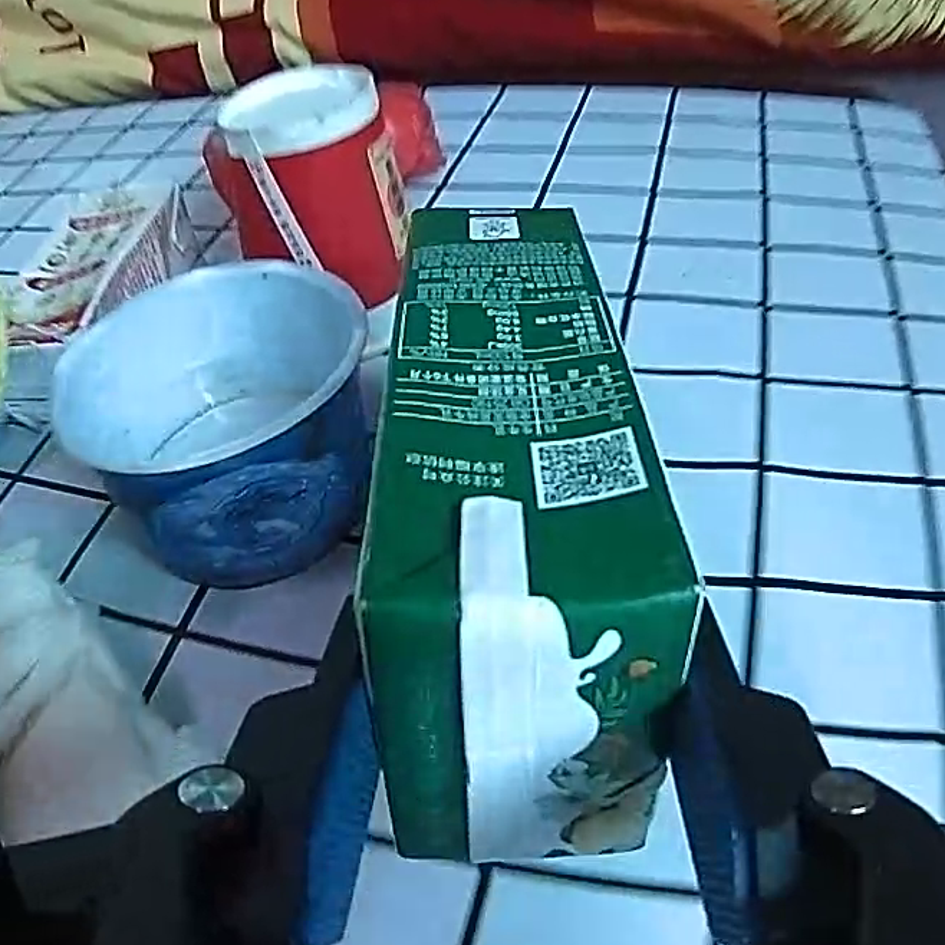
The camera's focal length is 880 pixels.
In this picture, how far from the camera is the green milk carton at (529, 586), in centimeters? about 9.5 cm
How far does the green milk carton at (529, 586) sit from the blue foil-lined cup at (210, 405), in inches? about 7.3 in
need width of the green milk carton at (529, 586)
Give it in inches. about 1.5 in
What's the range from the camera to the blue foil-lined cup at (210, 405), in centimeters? about 25.3 cm
